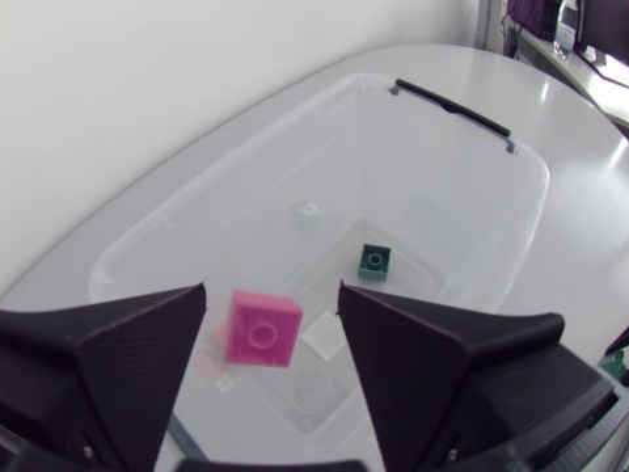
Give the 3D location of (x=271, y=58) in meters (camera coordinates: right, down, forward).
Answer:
(-0.073, -0.342, 0.496)

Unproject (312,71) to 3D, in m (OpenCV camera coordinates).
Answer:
(0.005, -0.361, 0.586)

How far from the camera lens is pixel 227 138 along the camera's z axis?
0.479 meters

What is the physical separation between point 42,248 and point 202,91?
419 mm

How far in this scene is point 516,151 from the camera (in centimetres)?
18.1

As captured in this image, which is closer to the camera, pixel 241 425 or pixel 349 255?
pixel 241 425

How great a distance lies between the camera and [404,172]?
27.6 cm

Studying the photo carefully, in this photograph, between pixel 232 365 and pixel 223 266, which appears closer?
pixel 223 266

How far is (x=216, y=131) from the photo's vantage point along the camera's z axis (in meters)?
0.493

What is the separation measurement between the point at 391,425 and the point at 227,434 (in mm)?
249

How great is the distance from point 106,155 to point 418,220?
0.469 metres

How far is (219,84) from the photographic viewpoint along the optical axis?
18.00 inches

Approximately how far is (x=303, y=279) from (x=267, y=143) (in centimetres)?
17.0

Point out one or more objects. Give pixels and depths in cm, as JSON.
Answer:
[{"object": "pinkish-red duplo brick", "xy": [265, 327], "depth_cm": 8.9}, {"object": "dark green brick", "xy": [376, 262], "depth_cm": 31.3}]

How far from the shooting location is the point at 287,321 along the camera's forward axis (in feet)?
0.296

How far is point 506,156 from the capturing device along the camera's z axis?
0.190 metres

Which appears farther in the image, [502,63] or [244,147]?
[502,63]

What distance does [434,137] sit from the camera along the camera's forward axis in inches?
8.94
